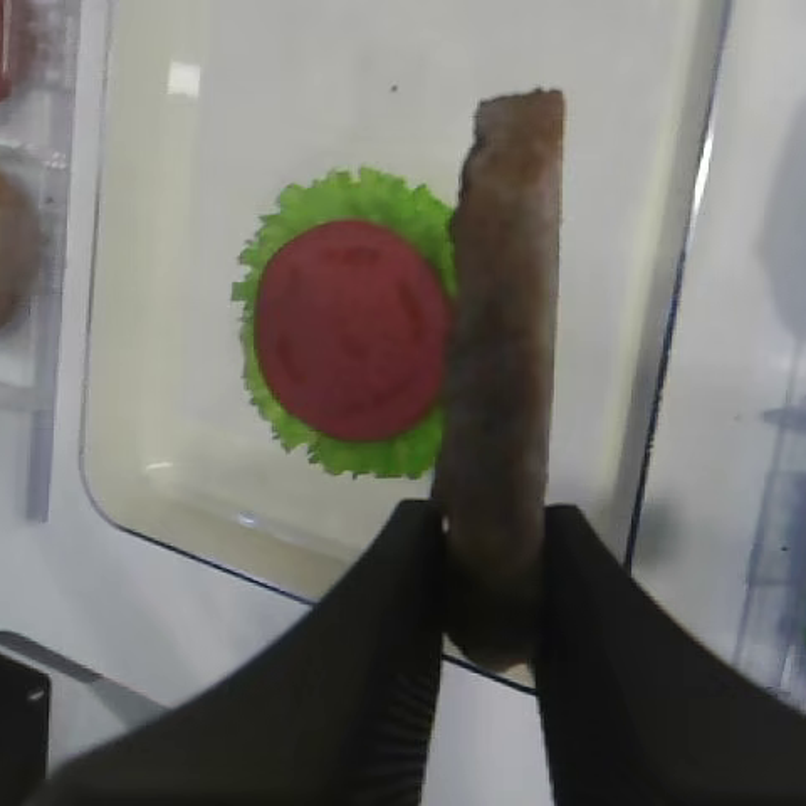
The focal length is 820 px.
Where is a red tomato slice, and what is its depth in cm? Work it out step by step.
Pixel: (351, 303)
Edge pixels: (352, 220), (352, 440)
Span in pixels = 440 - 220 = 220 px
True span: about 7.9 cm
Distance from the camera = focal length * true span / span in pixels = 820 * 7.9 / 220 = 29.4 cm
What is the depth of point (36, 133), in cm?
39.1
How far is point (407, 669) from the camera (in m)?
0.083
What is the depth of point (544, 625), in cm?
10.5
